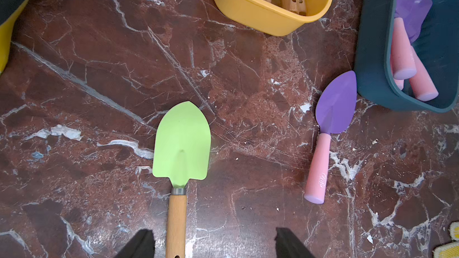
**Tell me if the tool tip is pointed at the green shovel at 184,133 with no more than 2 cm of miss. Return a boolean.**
false

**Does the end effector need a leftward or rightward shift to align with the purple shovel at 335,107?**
right

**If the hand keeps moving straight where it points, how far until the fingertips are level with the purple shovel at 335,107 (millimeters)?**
roughly 237 mm

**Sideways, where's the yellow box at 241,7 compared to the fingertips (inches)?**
right by 1.4 in

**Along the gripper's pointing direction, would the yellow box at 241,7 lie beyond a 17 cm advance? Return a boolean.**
true

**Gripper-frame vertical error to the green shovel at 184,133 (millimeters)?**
down by 27 mm

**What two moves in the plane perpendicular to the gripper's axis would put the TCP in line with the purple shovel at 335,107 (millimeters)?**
right by 205 mm, down by 21 mm

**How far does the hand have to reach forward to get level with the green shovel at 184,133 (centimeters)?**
roughly 16.1 cm

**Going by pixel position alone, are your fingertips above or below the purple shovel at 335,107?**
below

